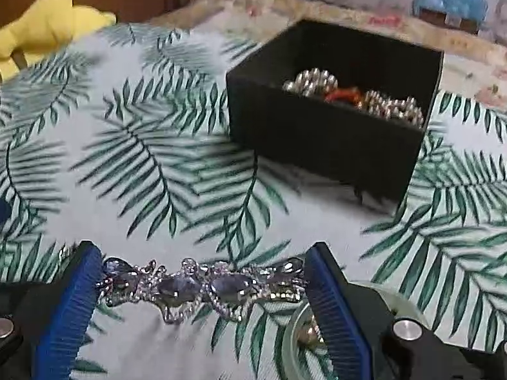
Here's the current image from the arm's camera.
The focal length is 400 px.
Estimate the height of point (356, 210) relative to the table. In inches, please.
0.0 inches
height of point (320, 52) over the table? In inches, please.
1.2 inches
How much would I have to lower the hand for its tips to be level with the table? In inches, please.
2.6 inches
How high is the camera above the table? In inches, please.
6.9 inches
